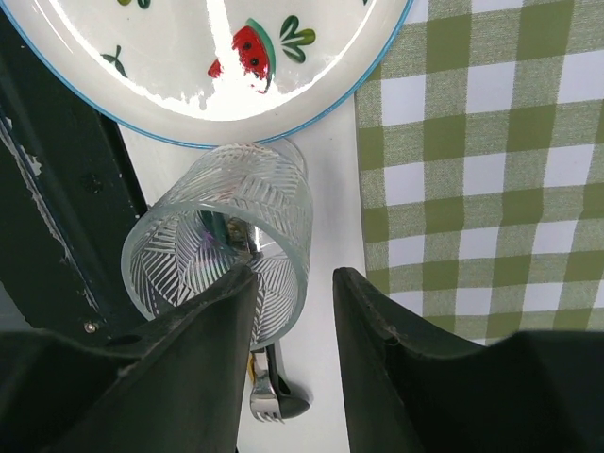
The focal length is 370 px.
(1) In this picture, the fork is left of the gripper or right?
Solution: Left
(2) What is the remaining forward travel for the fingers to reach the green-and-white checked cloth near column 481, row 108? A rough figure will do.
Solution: 98 millimeters
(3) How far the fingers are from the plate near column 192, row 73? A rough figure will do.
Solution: 123 millimeters
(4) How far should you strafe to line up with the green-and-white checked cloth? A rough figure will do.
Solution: 103 millimeters right
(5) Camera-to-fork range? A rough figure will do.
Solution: 305 millimeters
